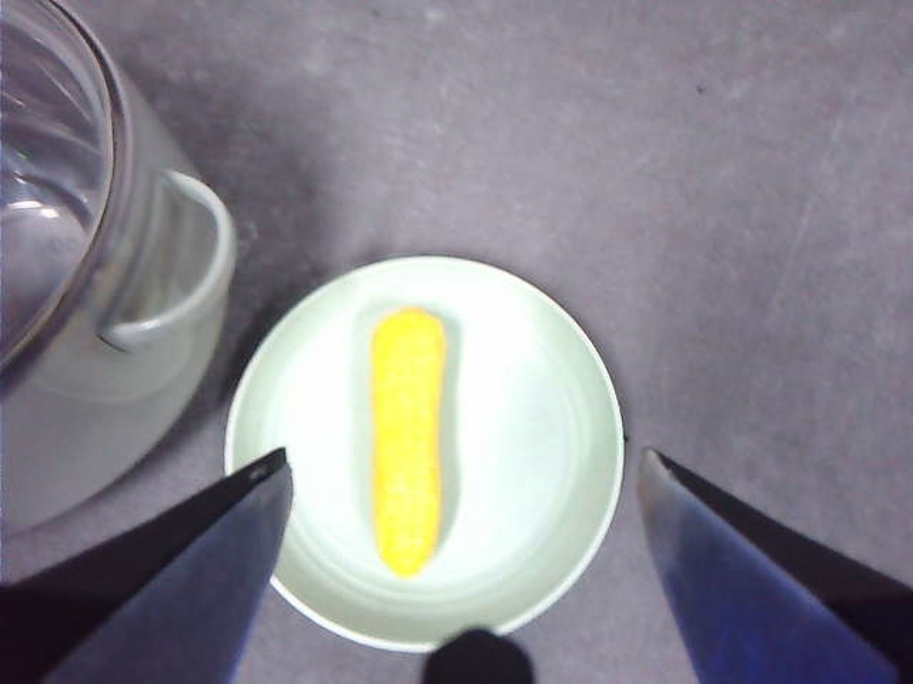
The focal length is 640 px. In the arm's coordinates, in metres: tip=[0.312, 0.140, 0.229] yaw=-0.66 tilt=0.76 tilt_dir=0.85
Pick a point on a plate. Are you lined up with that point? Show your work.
Plate: at (549, 429)
Where the gripper would land if it went straight down: (438, 541)
Offset right in the image ≈ 0.059 m
Offset up in the image ≈ 0.061 m
Image right, in the arm's axes = (cos(yaw), sin(yaw)) = (cos(-0.66), sin(-0.66)) = (0.790, -0.613)
Image up, in the arm's axes = (-sin(yaw), cos(yaw)) = (0.613, 0.790)
Move = offset right * image right + offset up * image up = 0.059 * (0.790, -0.613) + 0.061 * (0.613, 0.790) = (0.084, 0.012) m
Target = tip + move = (0.312, 0.140) + (0.084, 0.012) = (0.396, 0.152) m
Length of the move = sqrt(0.084^2 + 0.012^2) = 0.085 m
Lined up (within 0.02 m)? 0.085 >= 0.02, so no
